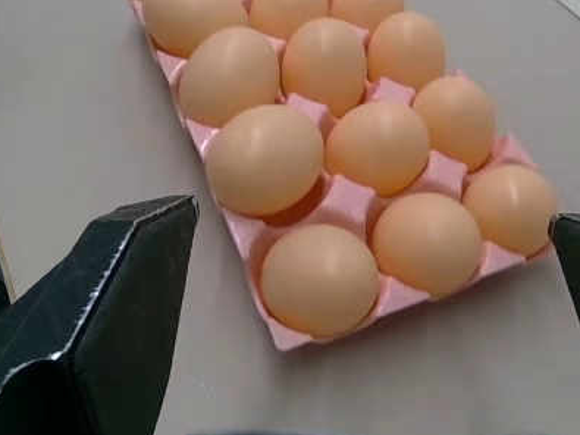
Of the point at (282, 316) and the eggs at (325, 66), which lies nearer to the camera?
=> The point at (282, 316) is closer.
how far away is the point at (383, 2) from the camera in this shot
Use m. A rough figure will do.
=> Somewhere near 0.30 metres.
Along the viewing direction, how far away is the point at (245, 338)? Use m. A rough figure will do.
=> 0.22 metres from the camera.
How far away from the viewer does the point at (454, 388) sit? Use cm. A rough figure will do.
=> 21 centimetres from the camera.
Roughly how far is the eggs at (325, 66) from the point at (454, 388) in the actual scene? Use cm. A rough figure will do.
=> That's roughly 14 centimetres.
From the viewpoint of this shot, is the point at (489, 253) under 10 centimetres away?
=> No
